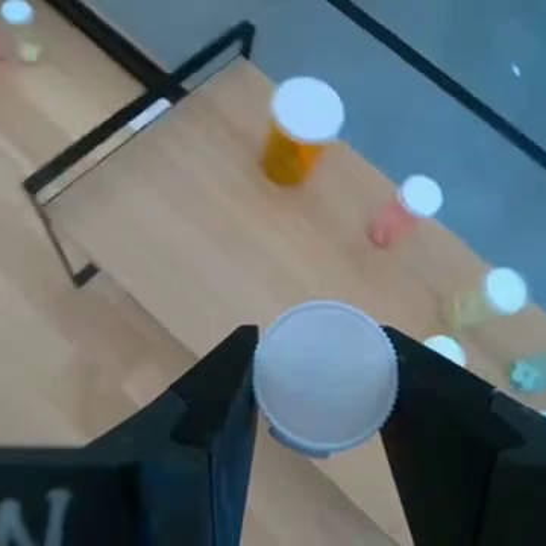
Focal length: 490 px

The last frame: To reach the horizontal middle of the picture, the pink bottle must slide left.
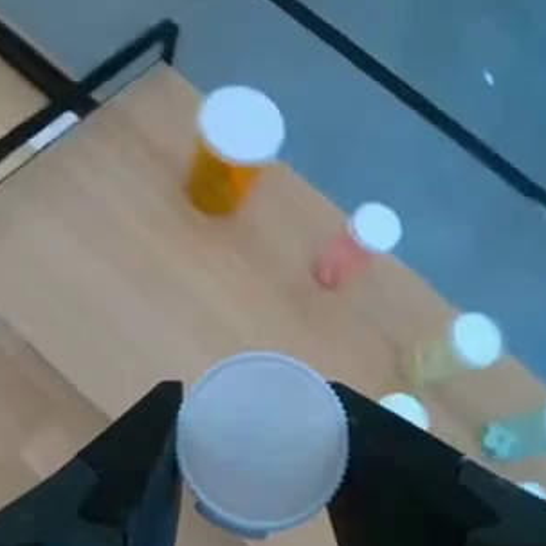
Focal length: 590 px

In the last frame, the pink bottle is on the right.
